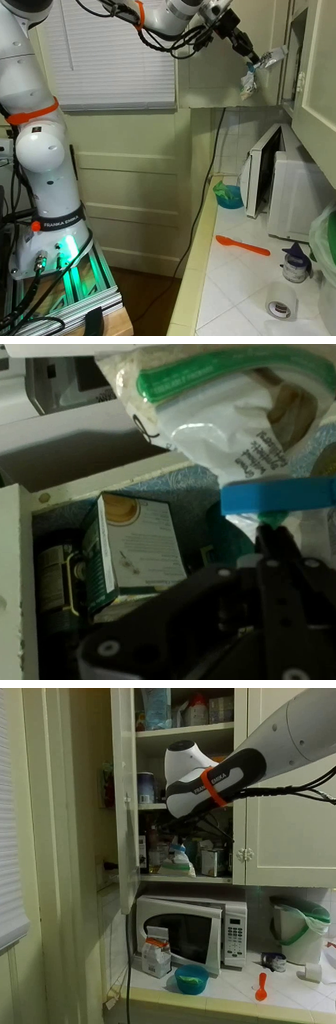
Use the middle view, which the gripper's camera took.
Question: The blue clip seen at x=281, y=495 is how far from the camera? Measure in inches. Number only.
Answer: 5.8

Question: What distance is there between point x=37, y=512 and the blue clip seen at x=281, y=495? Measure in inches. Number only.
Answer: 11.0

Question: I want to know how far point x=99, y=587 is from the camera. Measure in inches. Number only.
Answer: 12.4

Question: is point x=60, y=629 closer than 7.2 inches to the camera
Answer: No.

Question: Point x=2, y=400 and point x=195, y=519: which is further from the camera?
Answer: point x=195, y=519

Question: So how far is point x=113, y=616 from point x=2, y=400? Measure in inches. Number only.
Answer: 9.6

Question: Let me know the depth of point x=219, y=535. Measure in inches. Number only.
Answer: 16.6

